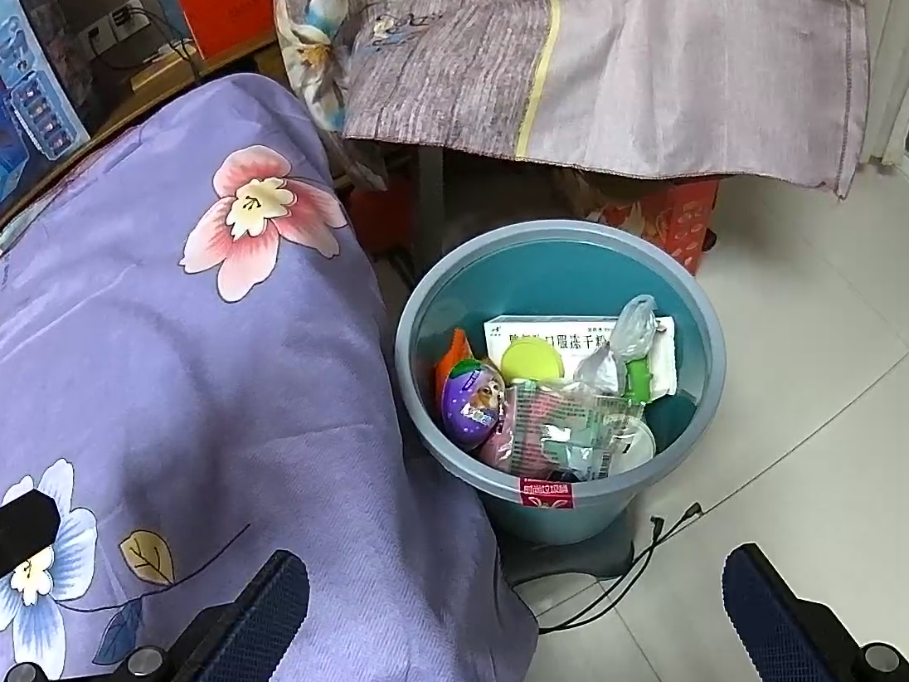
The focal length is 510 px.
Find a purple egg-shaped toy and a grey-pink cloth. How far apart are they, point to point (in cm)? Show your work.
Purple egg-shaped toy: at (472, 404), depth: about 36.7 cm
Grey-pink cloth: at (607, 18), depth: about 45.6 cm
Offset across the image: about 47.0 cm
Depth offset = 45.6 - 36.7 = 8.9 cm
Total distance = sqrt(offset across the image^2 + depth offset^2) = sqrt(47.0^2 + 8.9^2) = 47.8 cm
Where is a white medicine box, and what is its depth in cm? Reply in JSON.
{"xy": [524, 338], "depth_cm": 43.3}
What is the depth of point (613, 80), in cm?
48.9
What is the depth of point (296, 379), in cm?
26.8
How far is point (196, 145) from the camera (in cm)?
39.3
